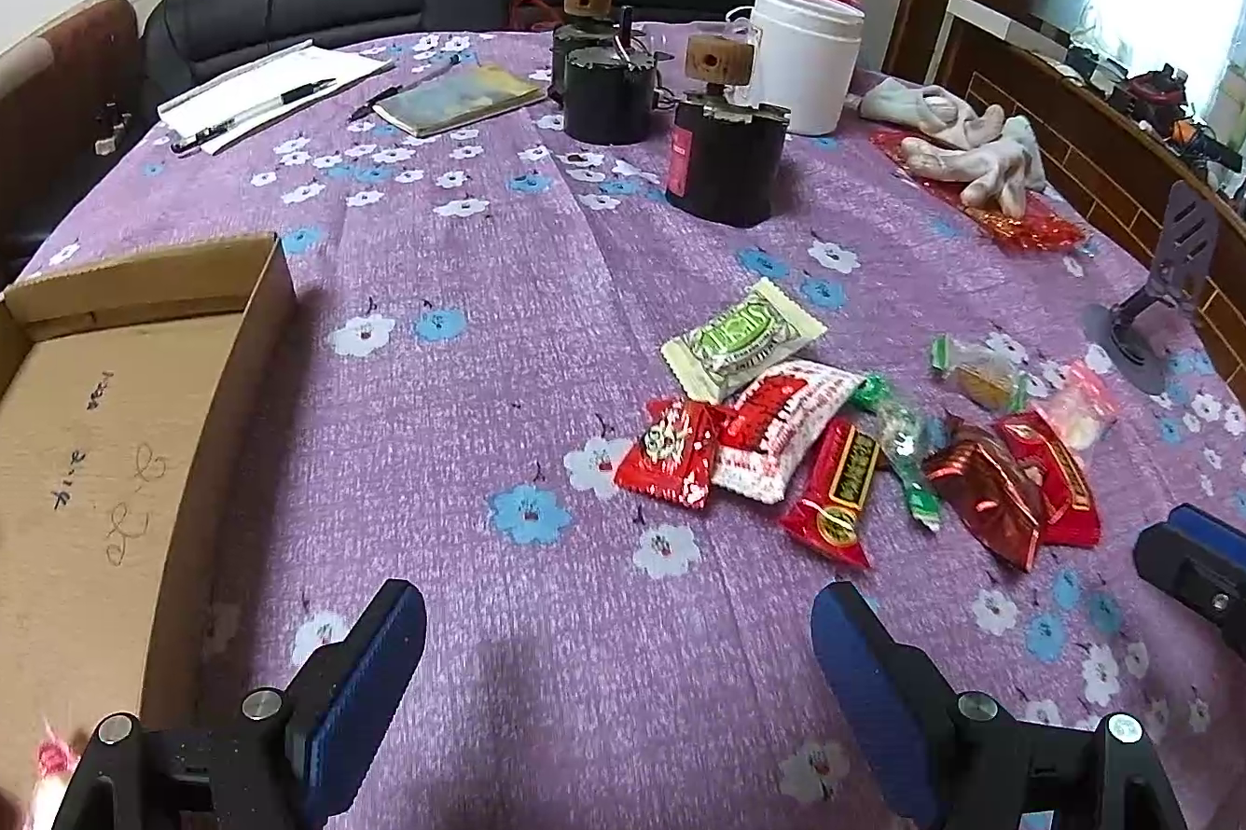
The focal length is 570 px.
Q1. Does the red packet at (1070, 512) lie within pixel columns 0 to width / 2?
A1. no

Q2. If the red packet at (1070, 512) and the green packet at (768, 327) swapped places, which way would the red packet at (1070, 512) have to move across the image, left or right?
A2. left

